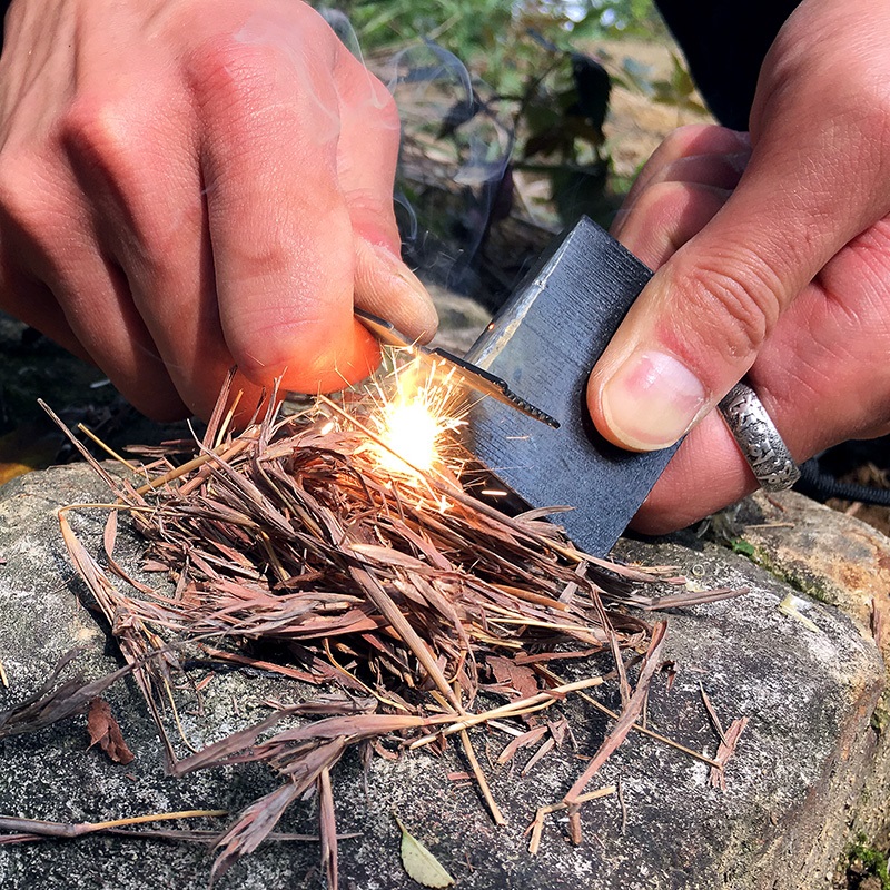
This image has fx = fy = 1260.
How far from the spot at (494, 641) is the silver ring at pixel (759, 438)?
7.7 centimetres
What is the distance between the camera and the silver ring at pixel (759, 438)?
22.4 centimetres
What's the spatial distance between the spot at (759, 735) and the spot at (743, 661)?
1.4 centimetres
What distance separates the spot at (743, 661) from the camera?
18.7 centimetres
